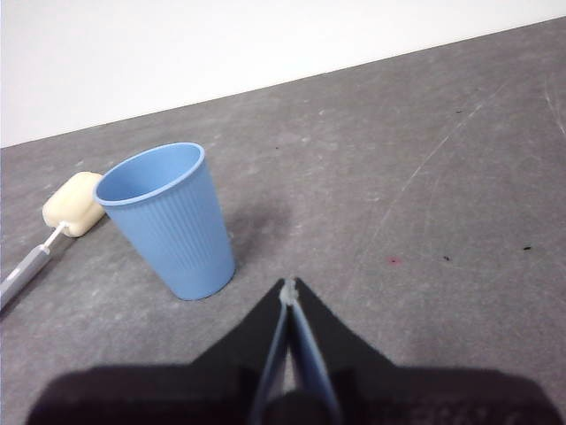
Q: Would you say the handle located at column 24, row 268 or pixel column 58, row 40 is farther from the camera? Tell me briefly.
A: Probably pixel column 58, row 40.
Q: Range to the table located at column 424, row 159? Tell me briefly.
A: Approximately 0.395 m.
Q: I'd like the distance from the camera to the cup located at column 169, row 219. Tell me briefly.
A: I'd estimate 0.267 m.
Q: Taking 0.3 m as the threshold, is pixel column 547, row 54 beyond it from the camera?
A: Yes
